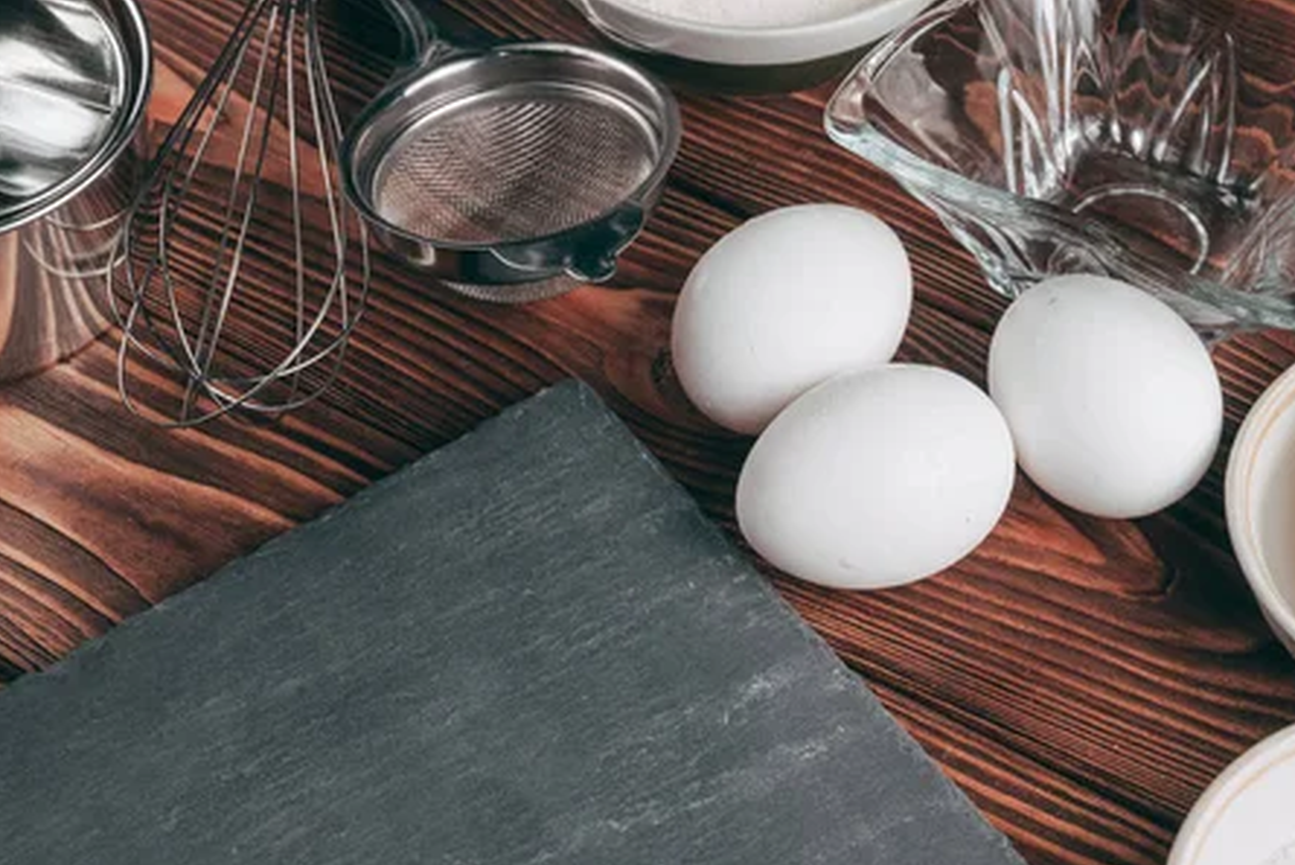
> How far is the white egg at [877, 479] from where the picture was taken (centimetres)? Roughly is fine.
67 centimetres
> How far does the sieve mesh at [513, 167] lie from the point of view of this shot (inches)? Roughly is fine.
30 inches
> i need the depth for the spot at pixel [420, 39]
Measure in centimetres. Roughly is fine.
75 centimetres
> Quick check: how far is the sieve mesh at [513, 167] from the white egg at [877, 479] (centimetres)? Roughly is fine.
13 centimetres
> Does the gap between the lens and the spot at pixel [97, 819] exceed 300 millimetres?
yes
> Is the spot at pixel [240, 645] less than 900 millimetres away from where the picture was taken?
yes
